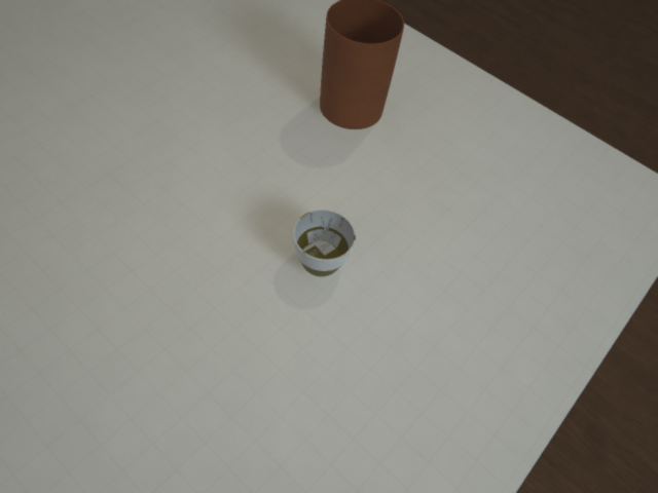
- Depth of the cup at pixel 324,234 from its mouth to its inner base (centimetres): 3.4
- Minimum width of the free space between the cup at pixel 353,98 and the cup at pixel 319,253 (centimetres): 13.8
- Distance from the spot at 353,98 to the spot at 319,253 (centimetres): 16.4
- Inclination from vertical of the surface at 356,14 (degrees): 0
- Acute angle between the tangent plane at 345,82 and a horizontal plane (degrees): 89
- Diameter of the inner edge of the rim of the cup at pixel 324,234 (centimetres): 4.8
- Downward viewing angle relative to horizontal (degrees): 55
